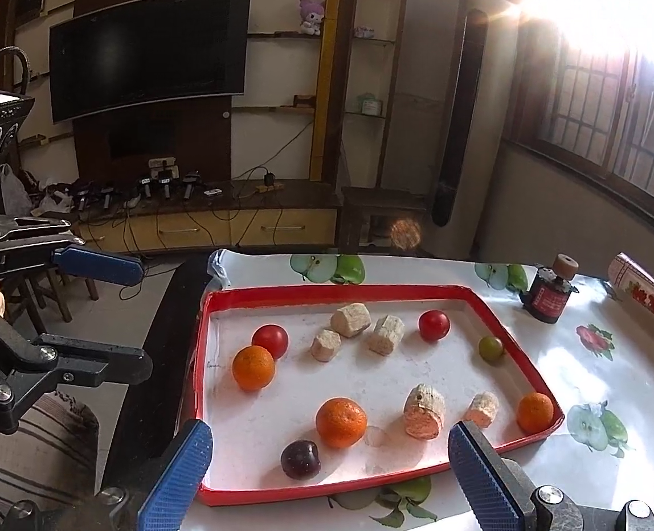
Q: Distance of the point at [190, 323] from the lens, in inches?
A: 13.2
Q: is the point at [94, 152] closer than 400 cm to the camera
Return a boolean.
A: True
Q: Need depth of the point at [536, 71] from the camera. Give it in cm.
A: 160.9
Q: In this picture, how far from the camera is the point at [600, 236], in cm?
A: 125.2
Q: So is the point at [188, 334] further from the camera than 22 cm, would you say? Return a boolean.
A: True
